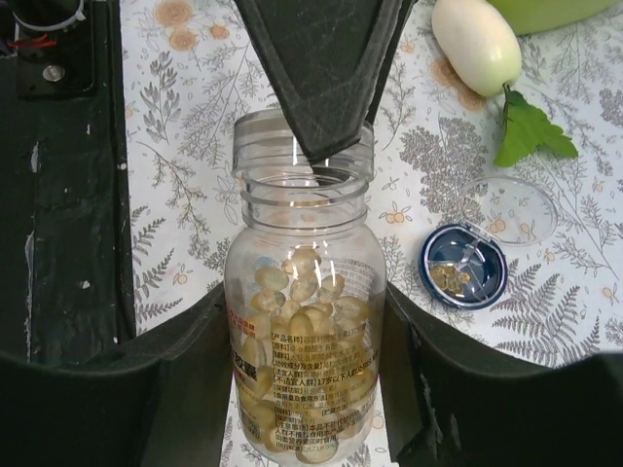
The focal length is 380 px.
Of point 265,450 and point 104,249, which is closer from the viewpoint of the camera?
point 265,450

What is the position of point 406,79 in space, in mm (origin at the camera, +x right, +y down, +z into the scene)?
(99, -167, 400)

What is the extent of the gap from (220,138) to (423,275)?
220mm

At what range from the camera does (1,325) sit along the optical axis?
0.934 feet

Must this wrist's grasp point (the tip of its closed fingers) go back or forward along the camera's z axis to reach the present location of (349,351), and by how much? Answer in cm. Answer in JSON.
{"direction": "back", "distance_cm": 4.2}

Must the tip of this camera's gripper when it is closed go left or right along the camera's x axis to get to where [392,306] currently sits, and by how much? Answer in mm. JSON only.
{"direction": "right", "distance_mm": 25}

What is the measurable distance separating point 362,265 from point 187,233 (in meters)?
0.246

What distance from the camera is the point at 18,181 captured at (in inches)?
12.85

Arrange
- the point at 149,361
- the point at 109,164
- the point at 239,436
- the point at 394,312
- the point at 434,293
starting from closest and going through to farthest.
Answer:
1. the point at 149,361
2. the point at 394,312
3. the point at 239,436
4. the point at 434,293
5. the point at 109,164

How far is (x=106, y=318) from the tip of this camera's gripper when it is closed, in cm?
21.9

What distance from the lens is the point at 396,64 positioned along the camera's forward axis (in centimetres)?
40.6

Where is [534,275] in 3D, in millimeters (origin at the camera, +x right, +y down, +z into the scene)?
(196, 33, 334)

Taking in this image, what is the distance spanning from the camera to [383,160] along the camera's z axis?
36.3 cm

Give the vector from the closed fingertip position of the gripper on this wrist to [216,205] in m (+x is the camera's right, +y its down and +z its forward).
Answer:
(-0.082, -0.047, 0.184)

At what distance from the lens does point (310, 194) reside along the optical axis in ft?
0.324

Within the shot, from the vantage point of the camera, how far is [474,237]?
0.326m

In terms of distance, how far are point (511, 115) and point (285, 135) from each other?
1.091 ft

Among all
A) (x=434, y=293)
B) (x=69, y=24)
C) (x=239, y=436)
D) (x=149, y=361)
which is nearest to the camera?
(x=149, y=361)

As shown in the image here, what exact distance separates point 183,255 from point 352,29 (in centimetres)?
26.7

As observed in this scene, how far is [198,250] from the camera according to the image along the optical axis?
1.041 ft

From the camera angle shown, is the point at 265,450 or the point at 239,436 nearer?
the point at 265,450

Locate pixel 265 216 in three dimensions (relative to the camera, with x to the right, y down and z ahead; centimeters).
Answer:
(-1.2, -0.6, 10.3)

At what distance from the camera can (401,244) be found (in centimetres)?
33.4

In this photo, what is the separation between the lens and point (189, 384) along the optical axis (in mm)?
84

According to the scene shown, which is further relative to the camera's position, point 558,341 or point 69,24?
point 69,24

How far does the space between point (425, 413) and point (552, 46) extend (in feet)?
1.664

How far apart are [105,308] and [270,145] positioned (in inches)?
10.32
